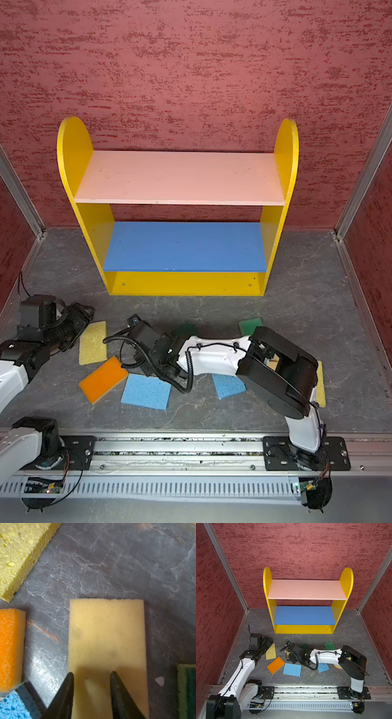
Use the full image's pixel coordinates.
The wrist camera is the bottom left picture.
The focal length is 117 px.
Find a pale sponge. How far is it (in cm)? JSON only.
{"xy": [106, 634], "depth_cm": 10.1}
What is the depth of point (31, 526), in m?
0.133
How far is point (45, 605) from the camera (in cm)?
13.3
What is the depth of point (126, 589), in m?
0.133
